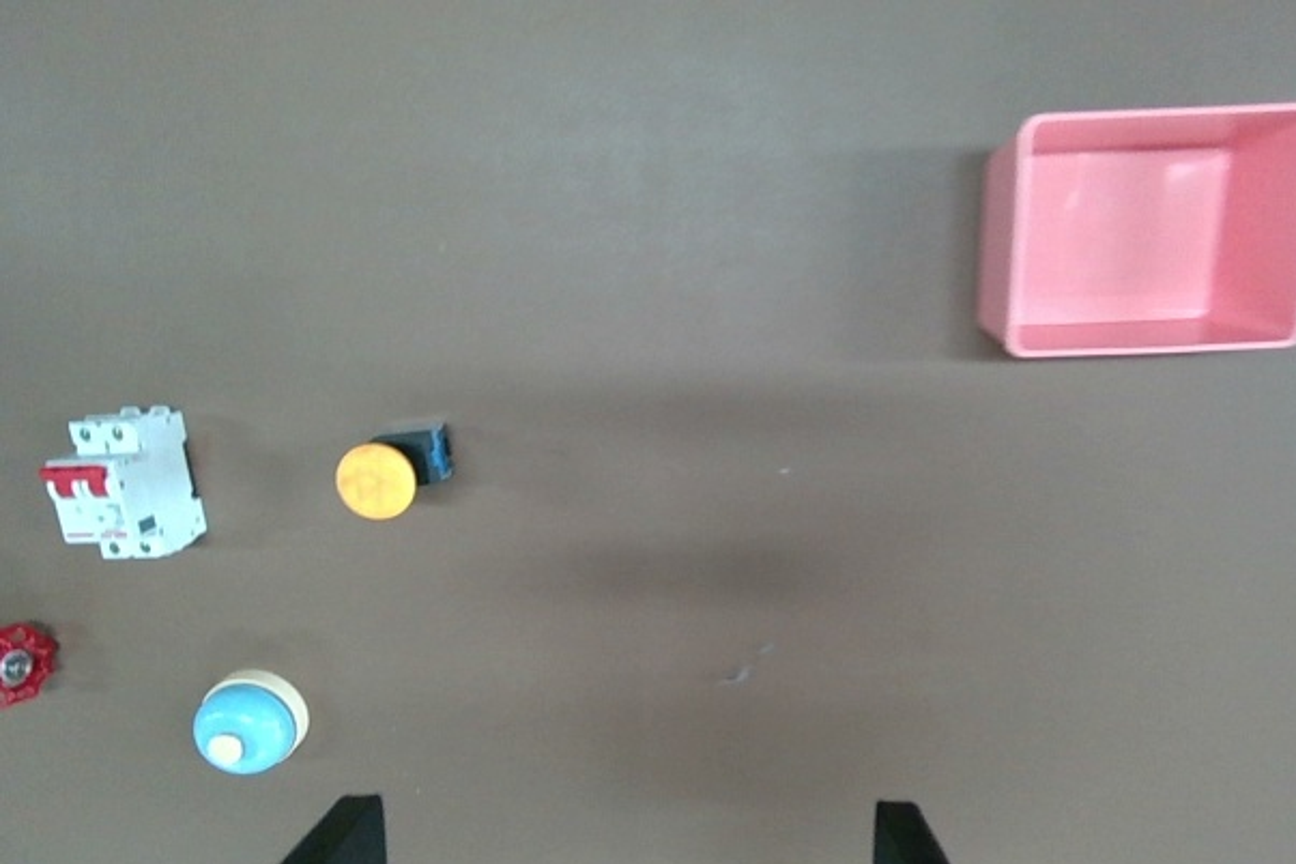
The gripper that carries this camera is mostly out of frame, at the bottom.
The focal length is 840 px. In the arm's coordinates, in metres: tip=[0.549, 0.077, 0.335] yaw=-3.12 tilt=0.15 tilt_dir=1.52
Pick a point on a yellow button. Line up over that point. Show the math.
Yellow button: pixel (375, 478)
Spot straight below the gripper: (674, 468)
Gap right in the image: about -0.149 m
Gap up in the image: about 0.013 m
Image right, in the arm's axes = (cos(yaw), sin(yaw)) = (cos(-3.12), sin(-3.12)) = (-1.000, -0.022)
Image up, in the arm's axes = (-sin(yaw), cos(yaw)) = (0.022, -1.000)
Move = gap right * image right + gap up * image up = -0.149 * (-1.000, -0.022) + 0.013 * (0.022, -1.000) = (0.149, -0.010) m
New position = tip + move = (0.549, 0.077) + (0.149, -0.010) = (0.698, 0.067) m
Length of the move = sqrt(0.149^2 + (-0.010)^2) = 0.149 m
Already lined up (within 0.02 m)? 0.149 >= 0.02, so no
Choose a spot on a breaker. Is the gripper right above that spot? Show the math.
Breaker: pixel (121, 495)
Spot straight below the gripper: (674, 468)
Gap right in the image: about -0.288 m
Gap up in the image: about 0.004 m
Image right, in the arm's axes = (cos(yaw), sin(yaw)) = (cos(-3.12), sin(-3.12)) = (-1.000, -0.022)
Image up, in the arm's axes = (-sin(yaw), cos(yaw)) = (0.022, -1.000)
Move = gap right * image right + gap up * image up = -0.288 * (-1.000, -0.022) + 0.004 * (0.022, -1.000) = (0.288, 0.002) m
New position = tip + move = (0.549, 0.077) + (0.288, 0.002) = (0.837, 0.079) m
Length of the move = sqrt(0.288^2 + 0.002^2) = 0.288 m
Lined up (within 0.02 m)? 0.288 >= 0.02, so no
